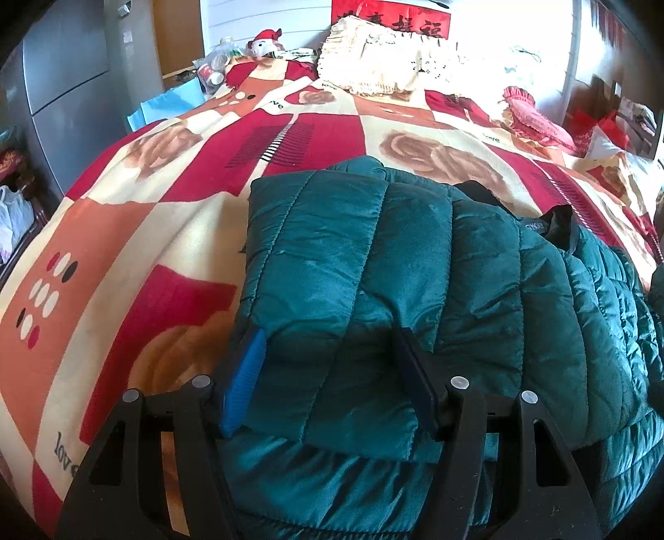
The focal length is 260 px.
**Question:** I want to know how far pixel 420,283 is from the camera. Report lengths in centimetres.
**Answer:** 12 centimetres.

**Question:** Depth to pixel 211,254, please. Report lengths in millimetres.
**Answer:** 197 millimetres.

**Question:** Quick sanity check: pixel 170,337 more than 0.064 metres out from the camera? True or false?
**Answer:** True.

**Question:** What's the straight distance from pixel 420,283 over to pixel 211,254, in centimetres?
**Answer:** 16 centimetres.

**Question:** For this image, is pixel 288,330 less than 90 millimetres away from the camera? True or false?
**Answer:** False.

